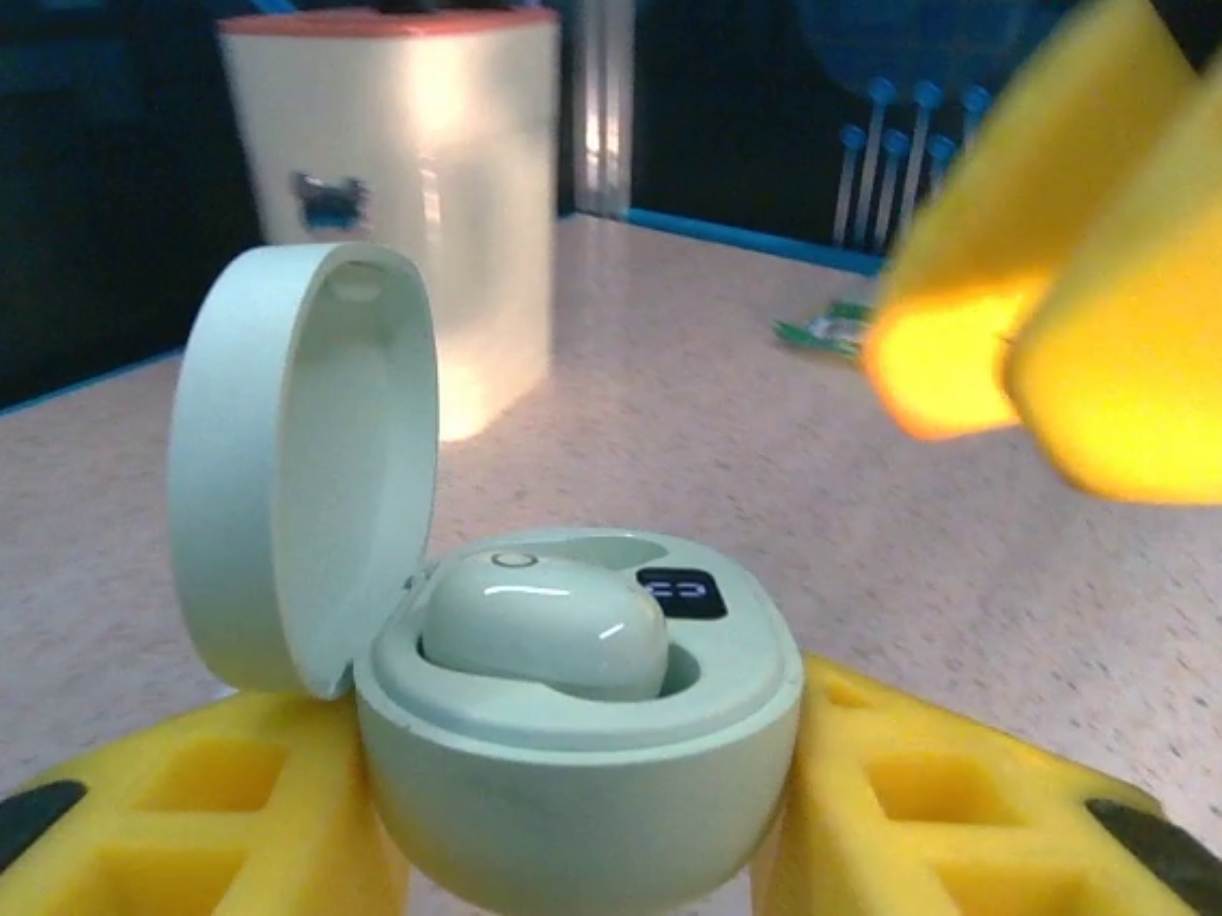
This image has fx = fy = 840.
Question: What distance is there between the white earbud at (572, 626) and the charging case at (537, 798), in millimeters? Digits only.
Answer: 13

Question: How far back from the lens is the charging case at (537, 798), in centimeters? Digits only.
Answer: 5.7

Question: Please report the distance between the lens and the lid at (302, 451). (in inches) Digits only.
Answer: 3.0

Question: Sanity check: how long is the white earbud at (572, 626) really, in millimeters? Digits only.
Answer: 20

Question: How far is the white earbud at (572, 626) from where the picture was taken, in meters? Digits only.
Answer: 0.065

